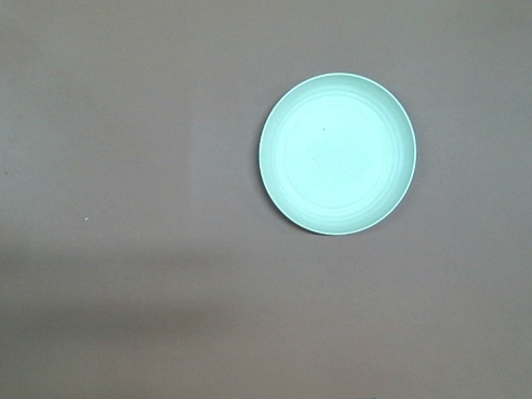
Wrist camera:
Width of the pale green plate at (337, 143) please. Answer: 22.5 cm
Let me know the depth of the pale green plate at (337, 143). Answer: 61.2 cm
